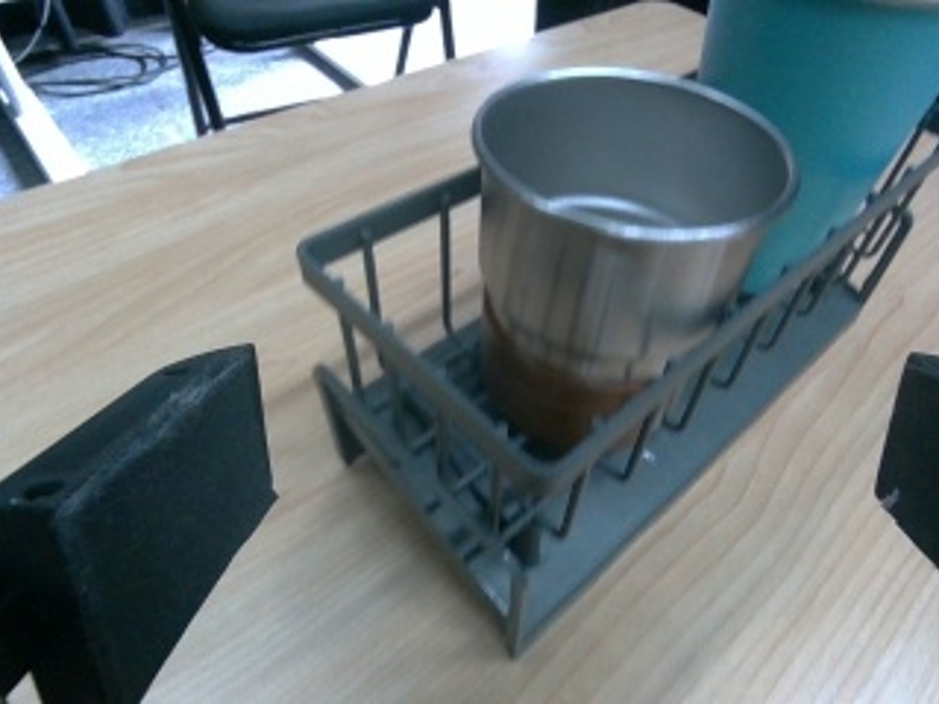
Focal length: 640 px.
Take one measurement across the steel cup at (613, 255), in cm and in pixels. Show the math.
Physical span ~ 6.5 cm
Edges: (479, 262), (755, 248)
Span in pixels = sqrt((755 - 479)**2 + (262 - 248)**2) = 276 px
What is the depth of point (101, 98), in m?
1.551
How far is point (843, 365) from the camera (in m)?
0.288
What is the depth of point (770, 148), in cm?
16.3
